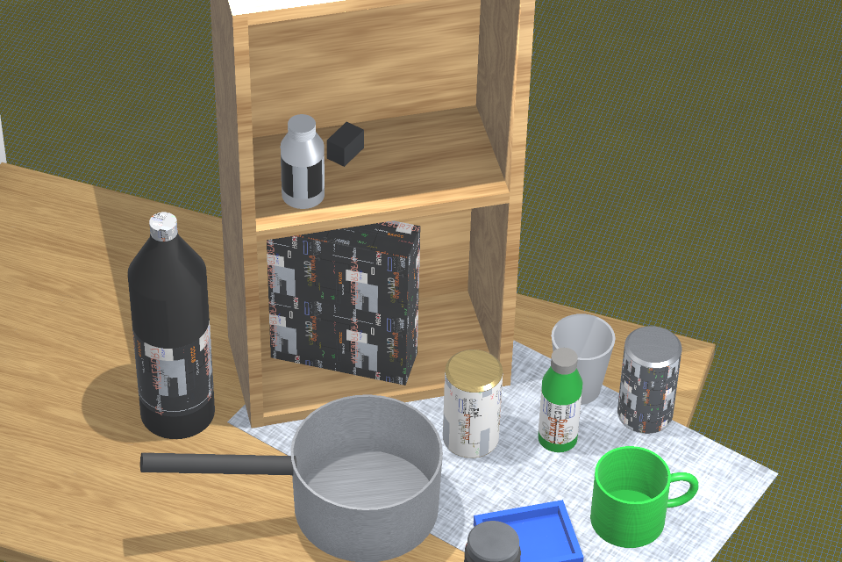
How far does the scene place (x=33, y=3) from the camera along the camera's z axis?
4454 mm

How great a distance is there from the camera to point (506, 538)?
2.673 meters

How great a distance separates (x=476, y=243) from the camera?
9.783 ft

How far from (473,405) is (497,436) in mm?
87

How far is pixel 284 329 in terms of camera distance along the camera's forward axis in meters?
2.952

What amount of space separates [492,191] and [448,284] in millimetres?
321

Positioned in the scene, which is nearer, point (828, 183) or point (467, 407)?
point (467, 407)

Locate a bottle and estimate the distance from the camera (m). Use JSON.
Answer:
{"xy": [171, 333], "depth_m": 2.795}

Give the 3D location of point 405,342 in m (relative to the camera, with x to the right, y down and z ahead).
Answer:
(-0.018, 0.071, 2.913)

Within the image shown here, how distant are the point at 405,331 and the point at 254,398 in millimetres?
192

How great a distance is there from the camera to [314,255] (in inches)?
112.27

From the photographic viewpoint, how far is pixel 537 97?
4.301m

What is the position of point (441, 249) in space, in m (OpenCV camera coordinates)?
(0.025, -0.038, 3.018)

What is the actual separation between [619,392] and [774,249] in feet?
3.869

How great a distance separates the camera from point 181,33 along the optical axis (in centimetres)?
440.3

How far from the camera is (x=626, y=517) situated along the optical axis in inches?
109.52

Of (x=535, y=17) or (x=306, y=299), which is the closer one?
(x=306, y=299)

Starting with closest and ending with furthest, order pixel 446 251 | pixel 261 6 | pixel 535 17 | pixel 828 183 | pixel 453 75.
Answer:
pixel 261 6 < pixel 453 75 < pixel 446 251 < pixel 828 183 < pixel 535 17
